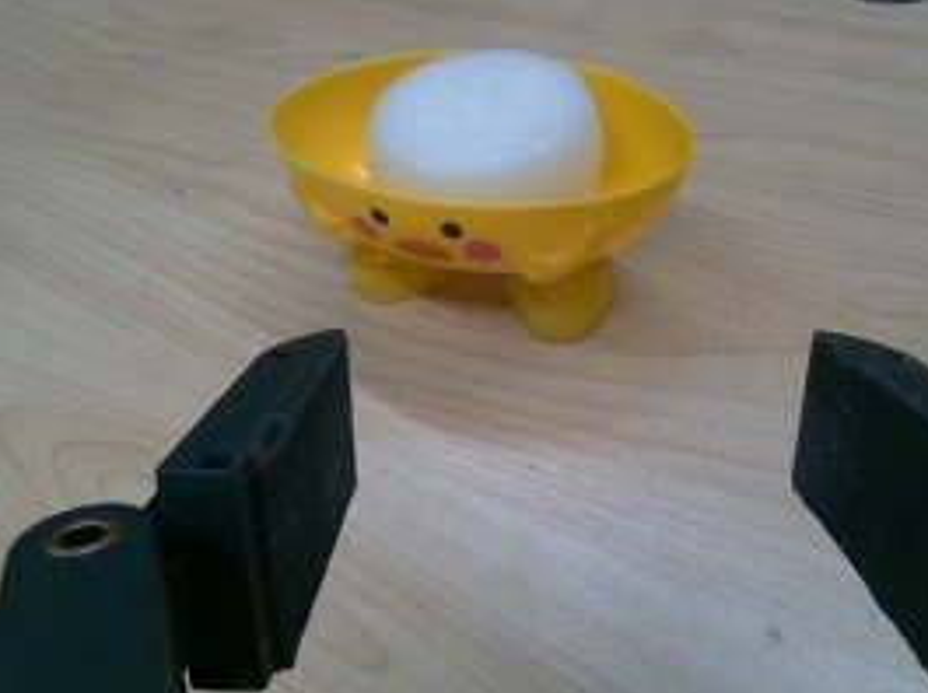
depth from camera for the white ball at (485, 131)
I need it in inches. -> around 7.7 in
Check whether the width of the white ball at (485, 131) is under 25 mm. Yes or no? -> no
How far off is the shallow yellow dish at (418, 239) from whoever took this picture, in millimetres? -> around 203 mm
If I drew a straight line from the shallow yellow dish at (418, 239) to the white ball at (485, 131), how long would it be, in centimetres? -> around 3.3 cm
